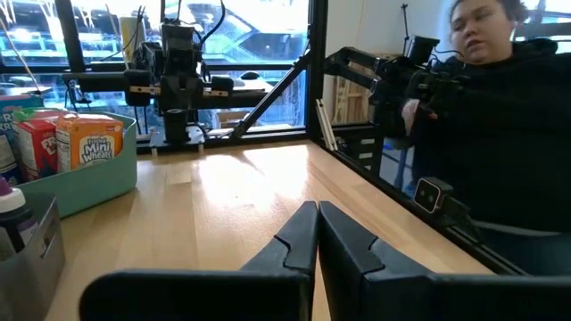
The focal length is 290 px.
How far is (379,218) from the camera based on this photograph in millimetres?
449

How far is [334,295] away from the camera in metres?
0.079

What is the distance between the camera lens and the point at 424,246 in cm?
38.5

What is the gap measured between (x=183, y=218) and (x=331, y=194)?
0.818 feet

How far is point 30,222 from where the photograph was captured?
29.8 centimetres

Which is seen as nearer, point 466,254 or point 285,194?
point 466,254

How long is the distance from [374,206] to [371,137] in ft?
1.529

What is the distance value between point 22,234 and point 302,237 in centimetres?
35.5

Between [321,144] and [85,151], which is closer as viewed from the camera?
[85,151]

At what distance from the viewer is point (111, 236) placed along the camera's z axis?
0.385 meters

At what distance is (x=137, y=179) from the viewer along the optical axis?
1.811 ft

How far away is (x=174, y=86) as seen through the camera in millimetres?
498

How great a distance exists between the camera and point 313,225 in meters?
0.083

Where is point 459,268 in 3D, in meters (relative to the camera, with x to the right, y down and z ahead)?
(0.207, 0.128, 0.347)

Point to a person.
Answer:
(508,134)

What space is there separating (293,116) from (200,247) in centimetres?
58.3

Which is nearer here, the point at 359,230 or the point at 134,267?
the point at 359,230

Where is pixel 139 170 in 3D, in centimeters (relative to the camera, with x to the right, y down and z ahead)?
(-30.4, 1.5, 58.8)
